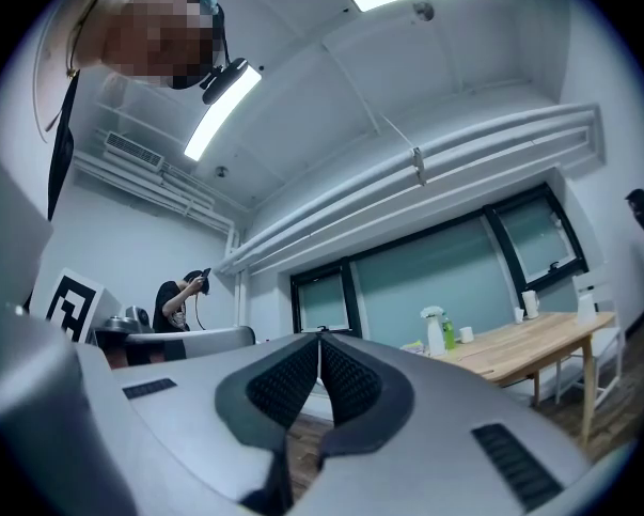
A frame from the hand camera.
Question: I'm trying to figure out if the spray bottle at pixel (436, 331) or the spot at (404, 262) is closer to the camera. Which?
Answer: spray bottle at pixel (436, 331)

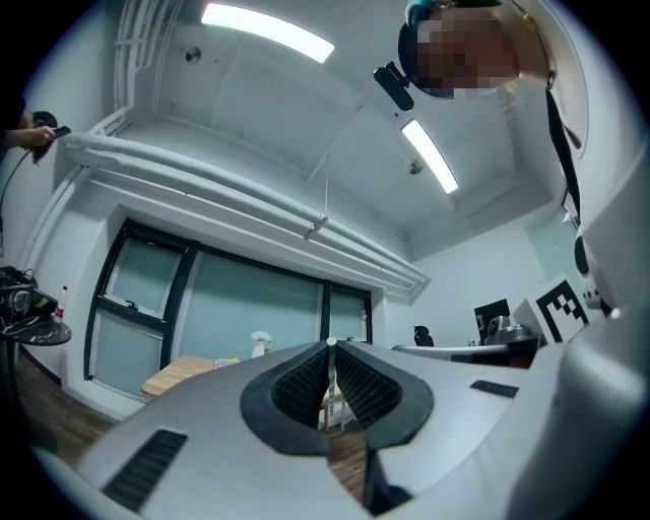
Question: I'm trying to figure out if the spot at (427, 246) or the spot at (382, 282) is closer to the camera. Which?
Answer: spot at (382, 282)

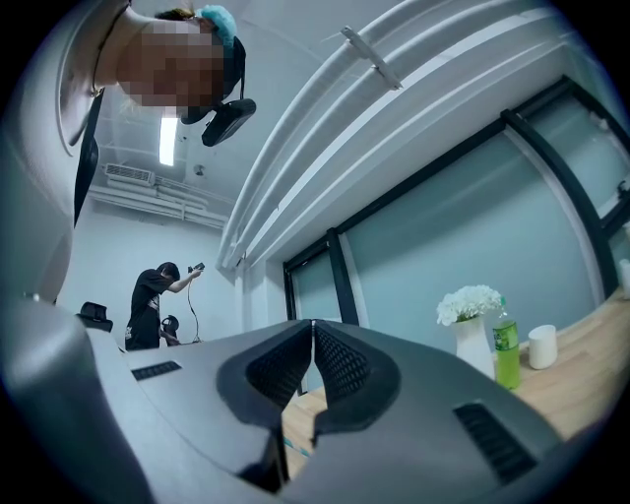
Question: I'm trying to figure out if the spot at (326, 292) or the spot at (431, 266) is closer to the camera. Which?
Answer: spot at (431, 266)

